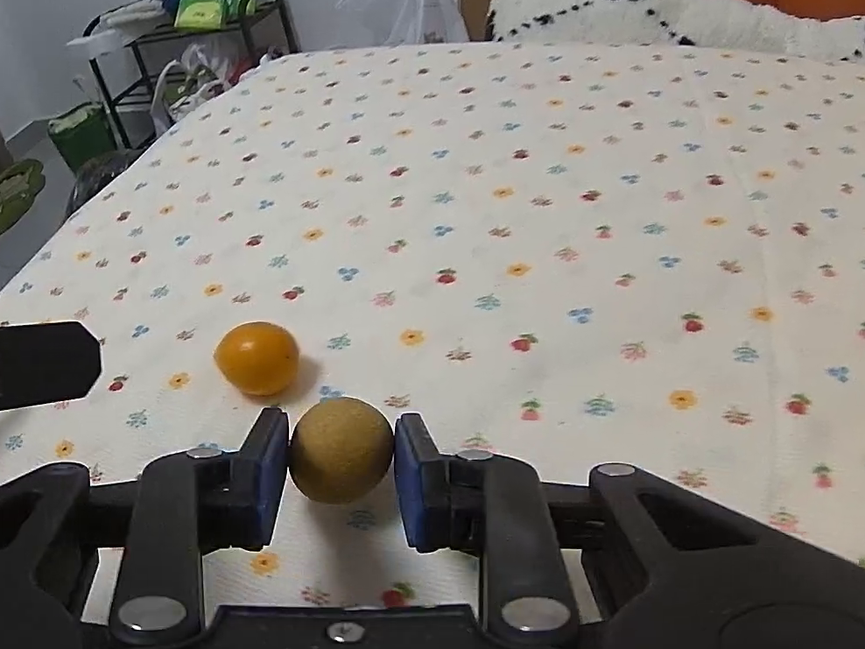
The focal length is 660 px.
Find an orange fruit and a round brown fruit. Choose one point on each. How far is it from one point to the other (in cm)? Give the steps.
Orange fruit: pixel (257, 357), depth ≈ 19.7 cm
Round brown fruit: pixel (341, 451), depth ≈ 12.7 cm
Offset in the image plane ≈ 2.8 cm
Depth offset = 19.7 - 12.7 = 7.0 cm
Distance = √(offset in the image plane² + depth offset²) = √(2.8² + 7.0²) = 7.5 cm
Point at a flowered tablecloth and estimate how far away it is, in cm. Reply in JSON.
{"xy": [590, 235], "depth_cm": 23.1}
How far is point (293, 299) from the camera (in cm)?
24.1
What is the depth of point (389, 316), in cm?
22.1
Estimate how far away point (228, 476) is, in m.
0.102
